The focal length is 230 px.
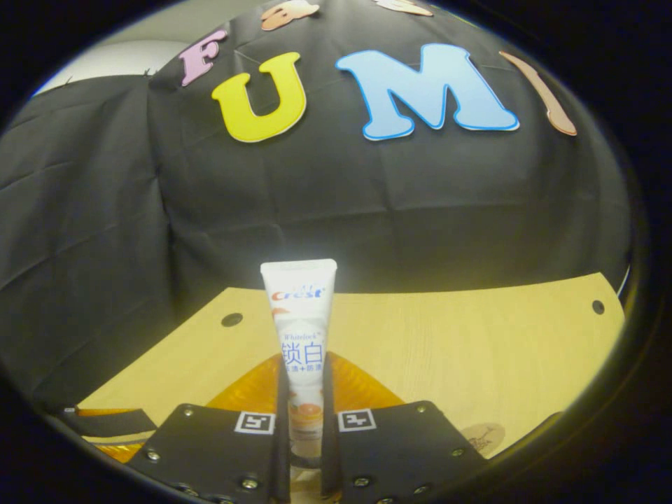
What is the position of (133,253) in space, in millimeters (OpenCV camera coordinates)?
(-740, 0, 581)

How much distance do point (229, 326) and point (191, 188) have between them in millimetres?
568

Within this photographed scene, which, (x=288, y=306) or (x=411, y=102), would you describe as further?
(x=411, y=102)

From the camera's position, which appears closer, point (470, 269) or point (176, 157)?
point (470, 269)

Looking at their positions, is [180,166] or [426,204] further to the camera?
[180,166]

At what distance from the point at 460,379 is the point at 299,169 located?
598 millimetres

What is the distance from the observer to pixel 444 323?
1.162 feet

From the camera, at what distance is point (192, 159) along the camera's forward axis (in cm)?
60.5

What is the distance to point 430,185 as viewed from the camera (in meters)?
0.434

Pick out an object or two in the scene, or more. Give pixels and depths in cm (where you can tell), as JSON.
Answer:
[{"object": "tube", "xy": [300, 315], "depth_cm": 12.0}, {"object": "round brown coaster", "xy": [482, 437]}, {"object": "desktop", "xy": [470, 349], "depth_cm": 27.8}]

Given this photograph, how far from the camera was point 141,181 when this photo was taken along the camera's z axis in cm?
60.5

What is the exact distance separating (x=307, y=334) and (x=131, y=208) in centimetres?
91.1

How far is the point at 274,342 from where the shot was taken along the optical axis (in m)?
0.377

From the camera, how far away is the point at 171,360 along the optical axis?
32.0cm

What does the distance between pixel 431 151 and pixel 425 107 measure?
120 millimetres

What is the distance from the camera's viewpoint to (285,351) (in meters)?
0.119

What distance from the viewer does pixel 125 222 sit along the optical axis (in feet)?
1.815

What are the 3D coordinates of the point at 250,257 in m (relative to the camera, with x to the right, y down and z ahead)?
(-0.264, 0.018, 0.667)
